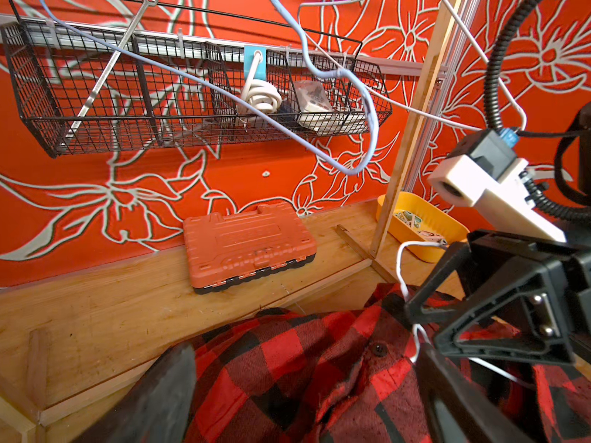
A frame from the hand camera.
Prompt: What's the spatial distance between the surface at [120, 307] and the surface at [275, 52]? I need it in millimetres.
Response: 530 millimetres

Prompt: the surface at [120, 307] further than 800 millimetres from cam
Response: nope

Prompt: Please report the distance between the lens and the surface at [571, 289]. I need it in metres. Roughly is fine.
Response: 0.14 metres

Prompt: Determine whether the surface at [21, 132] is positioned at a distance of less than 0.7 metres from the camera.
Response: yep

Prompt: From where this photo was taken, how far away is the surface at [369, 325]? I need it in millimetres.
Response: 263 millimetres

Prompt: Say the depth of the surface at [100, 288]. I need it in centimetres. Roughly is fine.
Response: 50 centimetres

